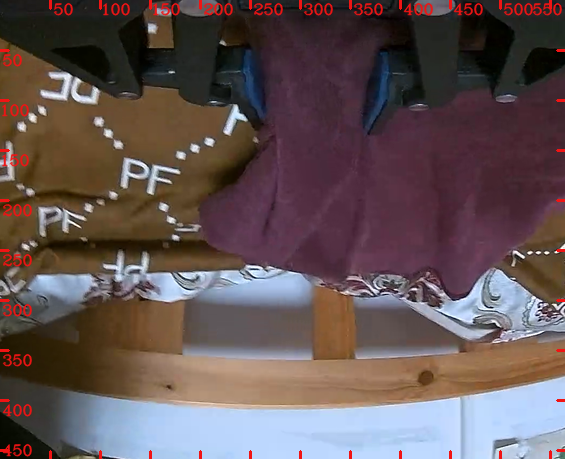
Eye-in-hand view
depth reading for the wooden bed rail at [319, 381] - 41 centimetres
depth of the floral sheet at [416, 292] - 43 centimetres
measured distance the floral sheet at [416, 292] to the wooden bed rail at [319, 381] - 15 centimetres
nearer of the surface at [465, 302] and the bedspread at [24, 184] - the bedspread at [24, 184]
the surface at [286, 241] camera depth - 18 centimetres
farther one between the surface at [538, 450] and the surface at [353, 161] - the surface at [538, 450]
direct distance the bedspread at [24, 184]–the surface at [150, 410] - 33 centimetres
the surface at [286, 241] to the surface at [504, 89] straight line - 12 centimetres
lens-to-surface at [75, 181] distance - 22 centimetres
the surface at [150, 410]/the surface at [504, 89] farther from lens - the surface at [150, 410]
